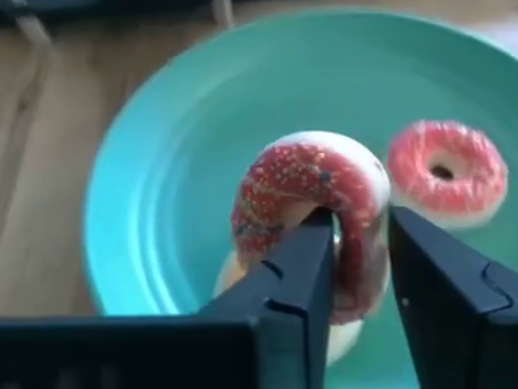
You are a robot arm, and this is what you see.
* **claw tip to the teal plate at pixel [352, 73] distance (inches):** 4.8
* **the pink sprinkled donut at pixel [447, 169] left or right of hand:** right
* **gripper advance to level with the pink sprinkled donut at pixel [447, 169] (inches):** 2.6
